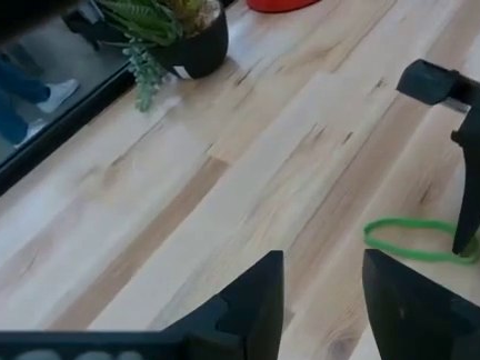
Operator: what in-plane offset gets the end effector aligned with the potted plant in the wrist cam view
Robot: 13.6 centimeters left, then 10.0 centimeters up.
Operator: What's the approach distance from the fingertips to the potted plant?
Robot: Roughly 31.6 centimeters.
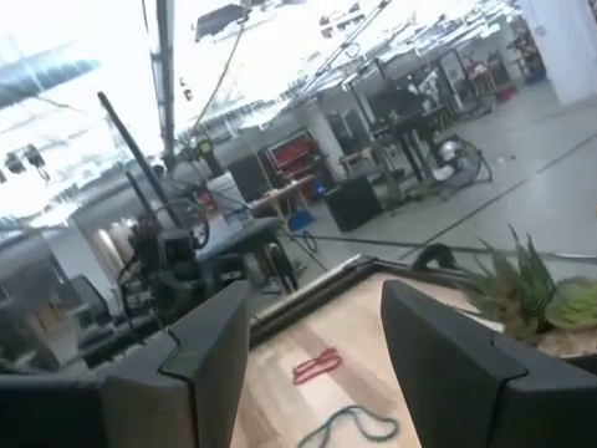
Operator: what in-plane offset gets the end effector aligned with the potted plant in the wrist cam view
Robot: 21.2 centimeters right, then 11.0 centimeters down.
Operator: What's the approach distance from the fingertips to the potted plant?
Robot: Roughly 15.9 centimeters.
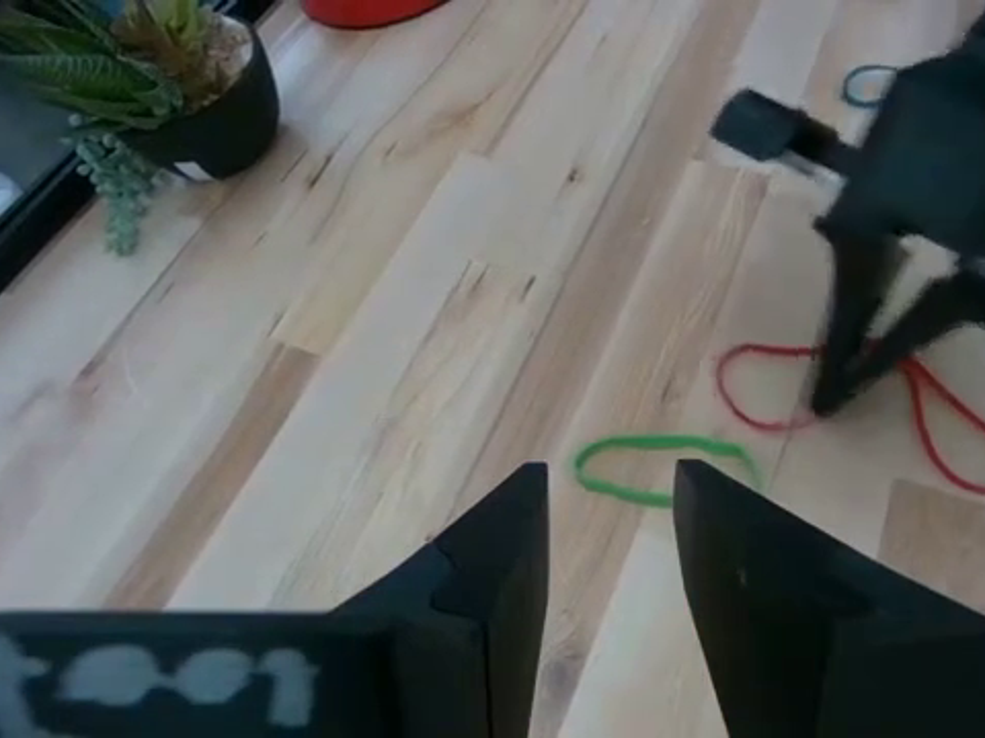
Operator: what in-plane offset gets the end effector aligned with the potted plant in the wrist cam view
Robot: 21.6 centimeters left, then 8.6 centimeters up.
Operator: What's the approach distance from the fingertips to the potted plant?
Robot: Roughly 27.2 centimeters.
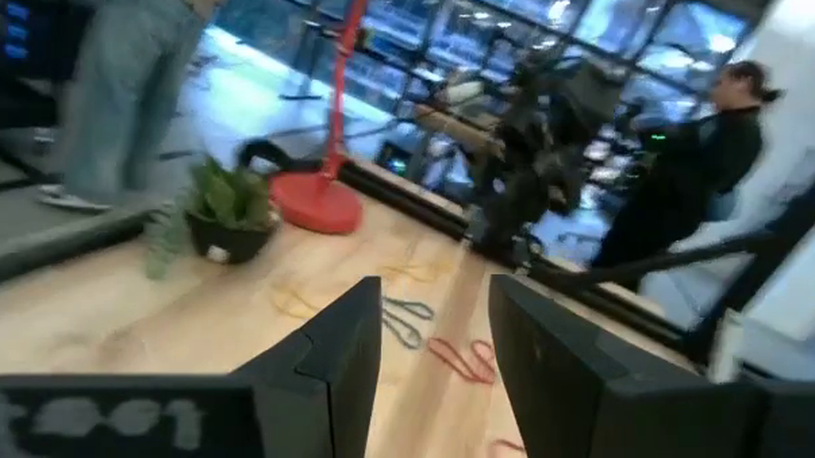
Operator: What's the approach distance from the fingertips to the potted plant?
Robot: Roughly 31.4 centimeters.
